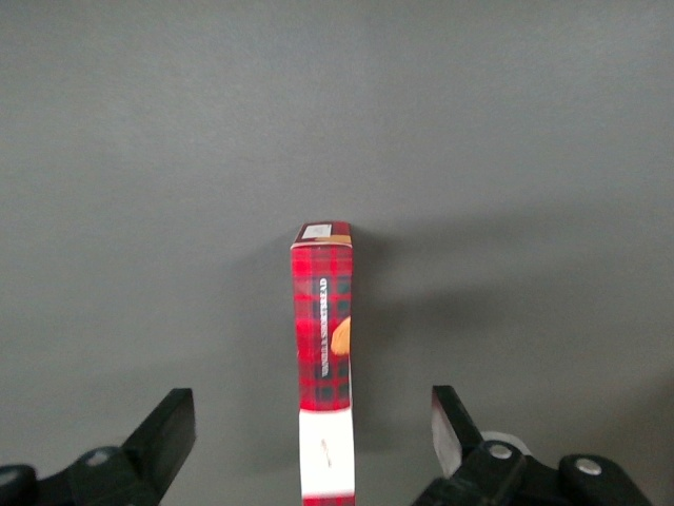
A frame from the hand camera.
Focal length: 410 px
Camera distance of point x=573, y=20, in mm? Roughly 337 millimetres
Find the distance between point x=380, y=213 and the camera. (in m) Roughly 0.366 metres
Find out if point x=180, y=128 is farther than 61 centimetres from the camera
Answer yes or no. No
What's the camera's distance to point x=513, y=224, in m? Roughly 0.373 metres
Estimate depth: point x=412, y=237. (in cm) Roughly 37.2 centimetres
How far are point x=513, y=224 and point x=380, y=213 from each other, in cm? Roughly 12.3 centimetres
